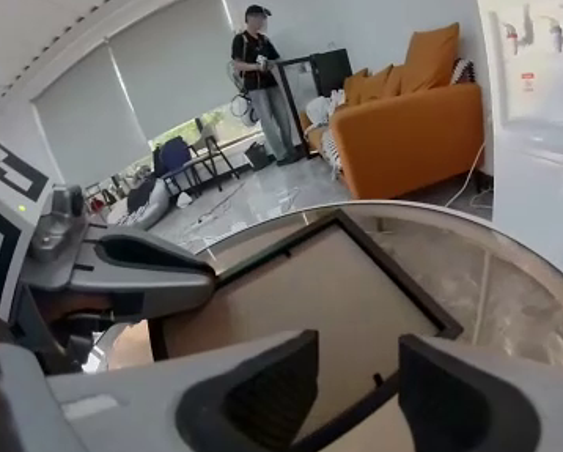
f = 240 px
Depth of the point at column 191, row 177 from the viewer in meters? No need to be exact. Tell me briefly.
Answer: Approximately 3.2 m.
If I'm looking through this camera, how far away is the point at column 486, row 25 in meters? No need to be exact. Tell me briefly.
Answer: About 0.3 m.
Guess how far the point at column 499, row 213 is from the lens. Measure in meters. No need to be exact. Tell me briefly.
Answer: Somewhere near 0.5 m.
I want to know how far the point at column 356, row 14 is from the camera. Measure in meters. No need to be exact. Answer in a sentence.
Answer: That's 1.5 m.
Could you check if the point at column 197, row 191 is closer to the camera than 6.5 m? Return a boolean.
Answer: true
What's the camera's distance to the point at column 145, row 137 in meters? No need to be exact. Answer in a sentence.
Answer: The point at column 145, row 137 sits about 3.3 m away.
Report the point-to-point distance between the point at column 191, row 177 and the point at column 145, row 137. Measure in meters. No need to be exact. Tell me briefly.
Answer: About 1.0 m.
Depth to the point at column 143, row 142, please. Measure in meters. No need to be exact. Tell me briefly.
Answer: Looks like 3.4 m.
